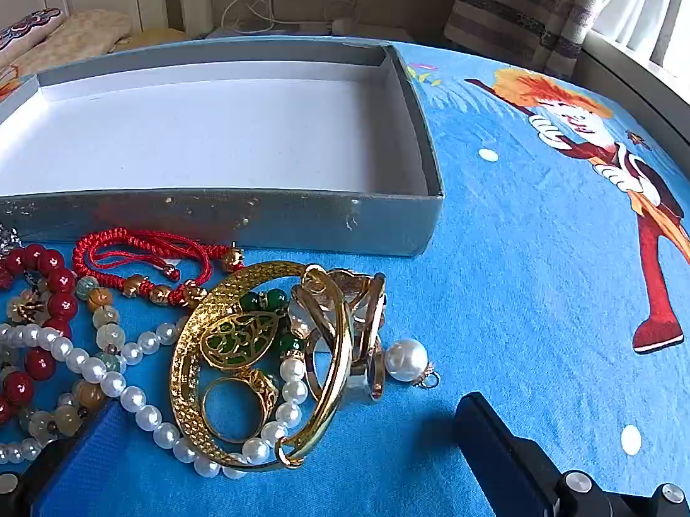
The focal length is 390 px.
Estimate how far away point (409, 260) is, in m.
0.150
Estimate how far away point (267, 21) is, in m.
0.796
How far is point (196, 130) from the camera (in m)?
0.205
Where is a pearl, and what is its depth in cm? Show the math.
Location: (408, 356)
Opposite edges: (391, 375), (422, 344)
Size in pixels = √((422 - 391)² + (375 - 344)²) = 44 px
Physical size ≈ 1.4 cm
Distance from the camera = focal length × physical size / size in pixels = 390 × 1.4 / 44 = 12.4 cm
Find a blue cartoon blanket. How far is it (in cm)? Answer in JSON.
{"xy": [575, 288], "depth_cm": 14.1}
